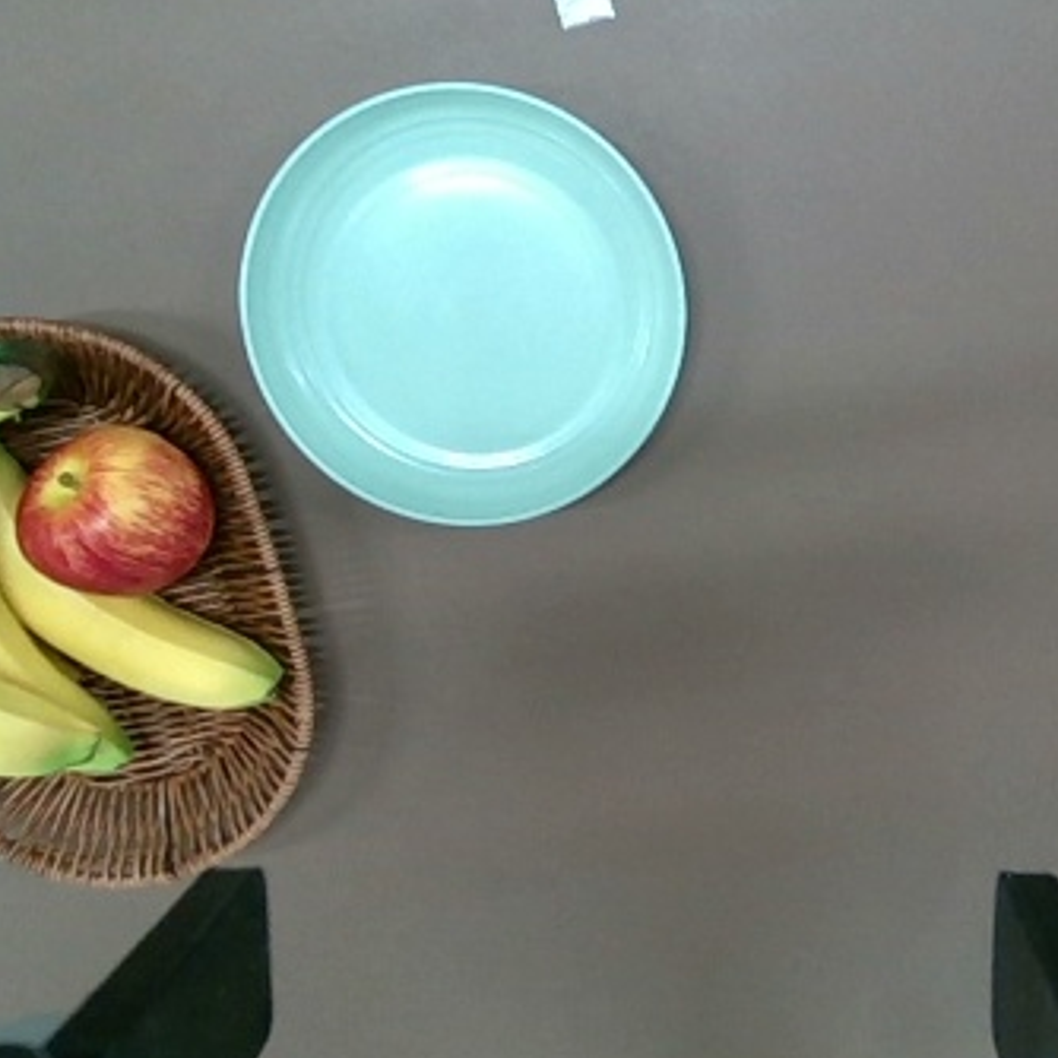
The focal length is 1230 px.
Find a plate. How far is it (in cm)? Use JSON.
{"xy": [460, 277], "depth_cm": 56.5}
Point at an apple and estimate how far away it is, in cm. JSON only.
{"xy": [115, 517], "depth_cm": 51.3}
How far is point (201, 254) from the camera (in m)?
0.56
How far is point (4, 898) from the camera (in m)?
0.63
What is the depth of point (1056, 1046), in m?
0.12
